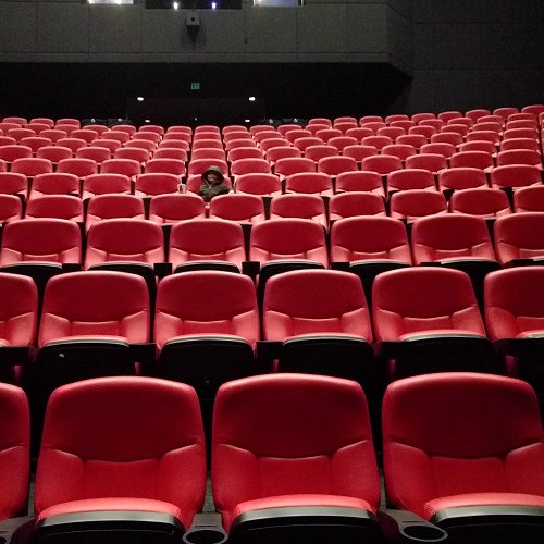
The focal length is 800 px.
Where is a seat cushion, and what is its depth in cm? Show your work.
Location: (115, 507)
Opposite edges: (45, 508), (194, 512)
Size in pixels = √((194 − 45)² + (512 − 508)²) = 149 px
Actual size ≈ 40.9 cm
Distance = focal length × actual size / size in pixels = 800 × 40.9 / 149 = 219.6 cm
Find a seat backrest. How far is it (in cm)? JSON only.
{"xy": [464, 440], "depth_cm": 268.3}
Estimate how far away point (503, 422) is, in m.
2.689
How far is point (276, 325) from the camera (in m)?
3.858
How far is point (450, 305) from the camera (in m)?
3.834
